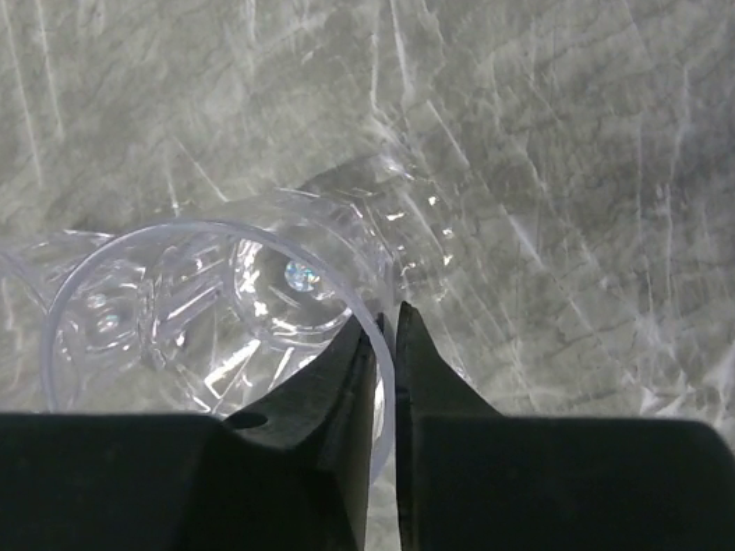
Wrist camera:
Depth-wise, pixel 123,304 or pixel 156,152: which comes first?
Pixel 156,152
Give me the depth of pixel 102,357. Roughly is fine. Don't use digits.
Two hundred eighty-four millimetres
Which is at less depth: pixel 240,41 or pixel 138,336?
Pixel 240,41
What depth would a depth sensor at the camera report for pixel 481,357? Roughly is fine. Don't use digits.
Two hundred seven millimetres
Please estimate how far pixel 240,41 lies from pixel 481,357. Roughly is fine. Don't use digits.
One hundred forty-nine millimetres
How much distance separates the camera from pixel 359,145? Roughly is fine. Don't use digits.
One hundred ninety-nine millimetres
